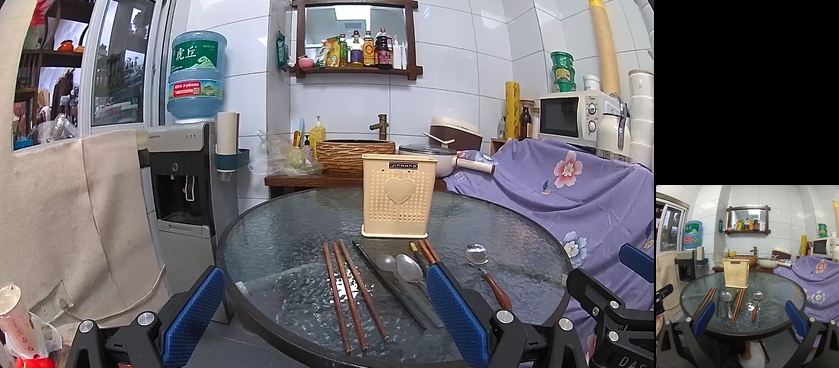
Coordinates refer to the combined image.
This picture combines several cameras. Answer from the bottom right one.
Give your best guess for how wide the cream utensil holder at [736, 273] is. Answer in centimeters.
Close to 13.5 centimeters.
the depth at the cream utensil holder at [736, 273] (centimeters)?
That's 46.9 centimeters.
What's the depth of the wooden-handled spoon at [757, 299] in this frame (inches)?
Maybe 14.4 inches.
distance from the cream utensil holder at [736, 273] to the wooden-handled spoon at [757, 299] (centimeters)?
Just about 18.7 centimeters.
